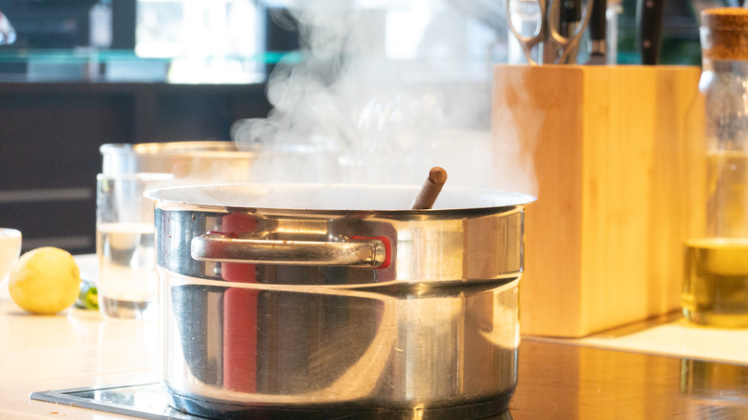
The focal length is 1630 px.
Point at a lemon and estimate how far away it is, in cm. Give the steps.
Location: (45, 280)
Edges: (10, 291), (80, 270)
Apparent size = sqrt((80 - 10)^2 + (291 - 270)^2) = 73 px
True size ≈ 6.4 cm
Distance = focal length * true size / apparent size = 1630 * 6.4 / 73 = 142.9 cm
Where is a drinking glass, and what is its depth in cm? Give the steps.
Location: (127, 245)
Edges: (127, 175), (127, 318)
Apparent size = 318 - 175 = 143 px
True size ≈ 12.4 cm
Distance = focal length * true size / apparent size = 1630 * 12.4 / 143 = 141.3 cm
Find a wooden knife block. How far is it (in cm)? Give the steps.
Location: (601, 188)
Edges: (599, 330), (603, 67)
Apparent size = sqrt((603 - 599)^2 + (330 - 67)^2) = 263 px
True size ≈ 22.4 cm
Distance = focal length * true size / apparent size = 1630 * 22.4 / 263 = 138.8 cm
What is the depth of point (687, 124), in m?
1.499
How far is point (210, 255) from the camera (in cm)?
101.0
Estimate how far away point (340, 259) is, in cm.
99.0
